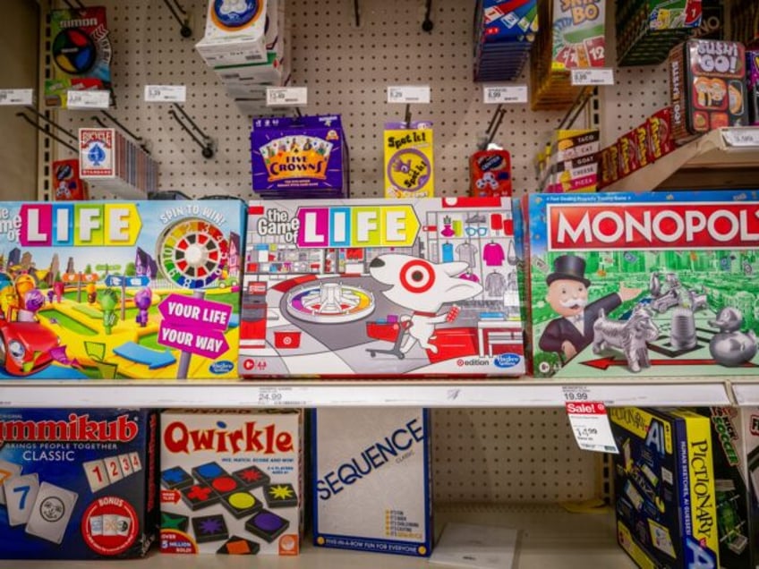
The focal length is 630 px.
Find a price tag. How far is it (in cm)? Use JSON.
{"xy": [591, 426], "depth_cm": 82.8}
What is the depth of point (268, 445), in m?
1.003
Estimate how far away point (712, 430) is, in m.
0.915
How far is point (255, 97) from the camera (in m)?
1.181
